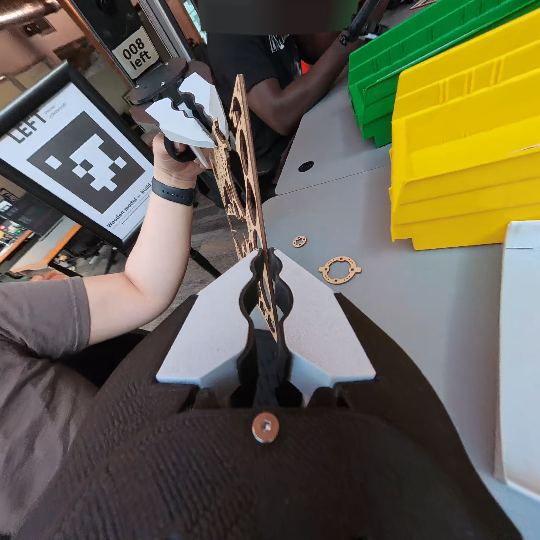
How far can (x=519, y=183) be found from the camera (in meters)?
0.16

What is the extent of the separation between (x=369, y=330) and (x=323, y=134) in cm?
57.5

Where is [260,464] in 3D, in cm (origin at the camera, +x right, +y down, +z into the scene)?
(-0.2, 3.8, 4.5)

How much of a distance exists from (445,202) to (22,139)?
689 mm

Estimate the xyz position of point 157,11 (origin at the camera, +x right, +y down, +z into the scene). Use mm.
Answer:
(-169, -390, 341)

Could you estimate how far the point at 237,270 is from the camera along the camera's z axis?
0.363ft

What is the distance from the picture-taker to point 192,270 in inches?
72.15

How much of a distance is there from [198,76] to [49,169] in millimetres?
459

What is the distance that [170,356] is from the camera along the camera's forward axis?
0.230ft

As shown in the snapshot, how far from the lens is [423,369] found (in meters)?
0.19

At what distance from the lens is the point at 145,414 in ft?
0.18

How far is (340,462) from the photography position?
45mm

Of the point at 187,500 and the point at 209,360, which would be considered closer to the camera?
the point at 187,500

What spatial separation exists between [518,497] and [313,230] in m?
0.30

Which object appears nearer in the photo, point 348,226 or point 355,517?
point 355,517

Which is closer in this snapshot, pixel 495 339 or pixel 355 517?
pixel 355 517

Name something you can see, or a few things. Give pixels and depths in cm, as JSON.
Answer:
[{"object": "framed sign", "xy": [76, 163], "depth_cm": 49.0}]

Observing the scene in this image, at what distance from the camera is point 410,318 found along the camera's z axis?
0.21m
